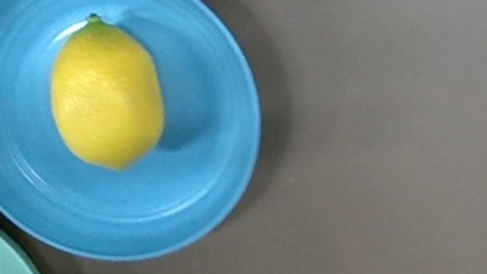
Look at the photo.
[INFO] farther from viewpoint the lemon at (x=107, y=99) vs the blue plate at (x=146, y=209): The blue plate
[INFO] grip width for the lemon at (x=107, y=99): 7.4 centimetres
